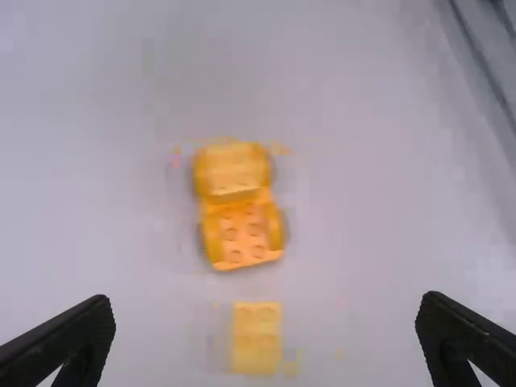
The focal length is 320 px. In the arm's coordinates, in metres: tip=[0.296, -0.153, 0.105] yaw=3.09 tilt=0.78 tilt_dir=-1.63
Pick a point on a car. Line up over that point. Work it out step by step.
Car: at (243, 221)
Where the gripper would land: (265, 305)
Gap right in the image: about -0.015 m
Gap up in the image: about 0.057 m
Image right, in the arm's axes = (cos(yaw), sin(yaw)) = (cos(3.09), sin(3.09)) = (-0.999, 0.052)
Image up, in the arm's axes = (-sin(yaw), cos(yaw)) = (-0.052, -0.999)
Move = gap right * image right + gap up * image up = -0.015 * (-0.999, 0.052) + 0.057 * (-0.052, -0.999) = (0.012, -0.058) m
New position = tip + move = (0.296, -0.153) + (0.012, -0.058) = (0.308, -0.211) m
Length of the move = sqrt(0.012^2 + (-0.058)^2) = 0.059 m
Lined up to begin with (within 0.02 m)? 0.059 >= 0.02, so no
